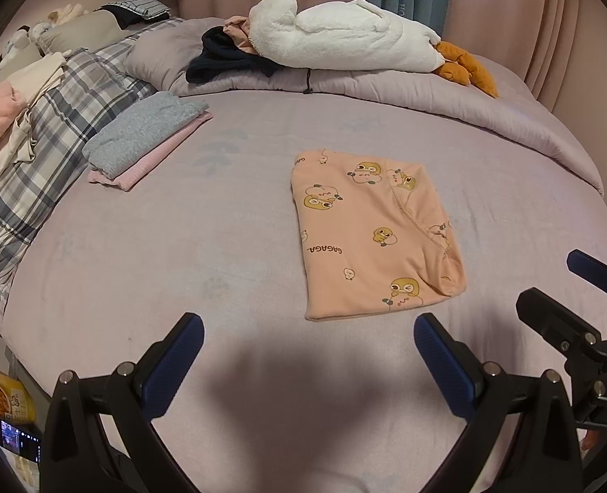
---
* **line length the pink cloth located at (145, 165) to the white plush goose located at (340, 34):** 15.7 inches
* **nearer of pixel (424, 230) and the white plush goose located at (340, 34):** pixel (424, 230)
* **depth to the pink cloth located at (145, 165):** 12.4 inches
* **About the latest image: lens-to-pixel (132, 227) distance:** 10.3 inches
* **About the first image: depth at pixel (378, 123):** 15.3 inches
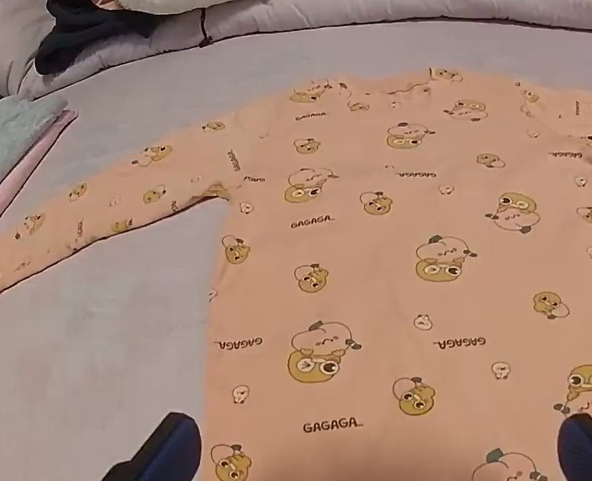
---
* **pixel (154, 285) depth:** 11.1 inches
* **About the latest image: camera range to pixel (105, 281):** 11.6 inches
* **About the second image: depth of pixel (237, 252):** 11.1 inches
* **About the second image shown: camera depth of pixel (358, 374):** 8.3 inches
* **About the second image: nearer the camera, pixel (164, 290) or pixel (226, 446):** pixel (226, 446)
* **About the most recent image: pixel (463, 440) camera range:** 6.9 inches
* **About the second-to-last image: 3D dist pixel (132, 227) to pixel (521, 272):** 18.6 inches
